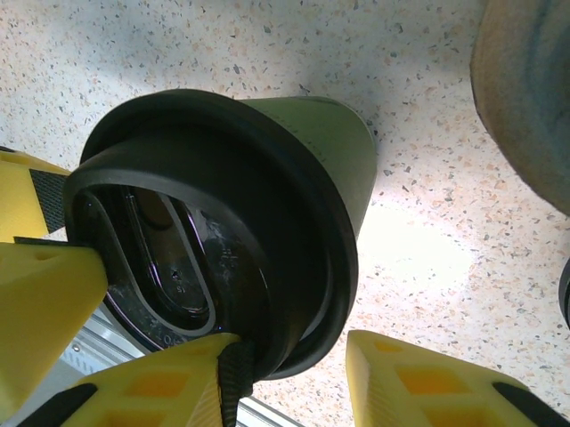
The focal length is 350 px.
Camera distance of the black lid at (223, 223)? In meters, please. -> 0.066
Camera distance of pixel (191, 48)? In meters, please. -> 0.193
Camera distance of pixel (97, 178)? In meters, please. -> 0.076
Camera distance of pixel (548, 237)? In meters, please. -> 0.158
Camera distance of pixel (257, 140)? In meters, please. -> 0.072
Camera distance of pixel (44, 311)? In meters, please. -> 0.082
